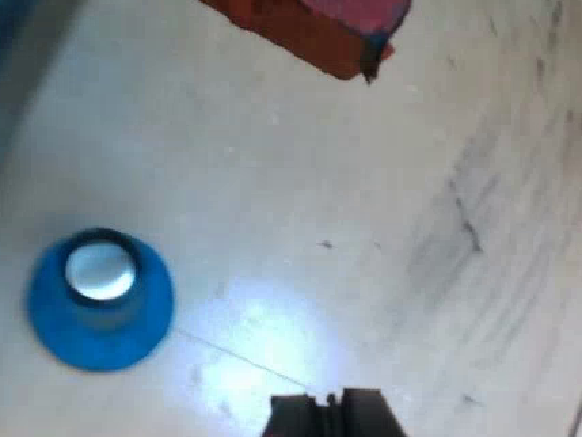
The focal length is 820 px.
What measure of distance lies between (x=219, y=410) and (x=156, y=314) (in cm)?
4.4

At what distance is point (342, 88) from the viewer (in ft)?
1.121

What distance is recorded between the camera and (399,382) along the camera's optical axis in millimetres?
320

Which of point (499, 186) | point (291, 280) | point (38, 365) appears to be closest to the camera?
point (38, 365)

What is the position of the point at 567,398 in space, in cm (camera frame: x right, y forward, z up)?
(11.3, 33.2, -7.4)

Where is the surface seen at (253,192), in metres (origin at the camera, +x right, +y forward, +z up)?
(-0.015, 0.324, 0.010)

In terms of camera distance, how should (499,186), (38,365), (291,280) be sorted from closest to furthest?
(38,365) < (291,280) < (499,186)

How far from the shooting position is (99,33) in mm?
324

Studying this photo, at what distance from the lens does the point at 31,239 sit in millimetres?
303

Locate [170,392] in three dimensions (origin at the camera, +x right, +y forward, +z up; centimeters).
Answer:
(-4.5, 30.1, -6.4)

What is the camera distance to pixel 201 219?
1.042 ft

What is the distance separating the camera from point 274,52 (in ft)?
1.111

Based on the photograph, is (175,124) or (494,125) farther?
(494,125)

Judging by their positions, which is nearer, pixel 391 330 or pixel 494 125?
pixel 391 330

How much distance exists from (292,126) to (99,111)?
75 millimetres

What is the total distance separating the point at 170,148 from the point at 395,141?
3.63 inches

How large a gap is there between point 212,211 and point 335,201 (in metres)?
0.050

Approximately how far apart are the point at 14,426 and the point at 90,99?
123 mm

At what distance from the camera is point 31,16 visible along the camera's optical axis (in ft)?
0.880

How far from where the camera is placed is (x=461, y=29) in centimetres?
35.9

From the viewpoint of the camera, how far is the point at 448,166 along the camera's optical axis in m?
0.344

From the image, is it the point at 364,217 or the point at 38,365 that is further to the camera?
the point at 364,217

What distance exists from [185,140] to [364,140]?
7.3cm
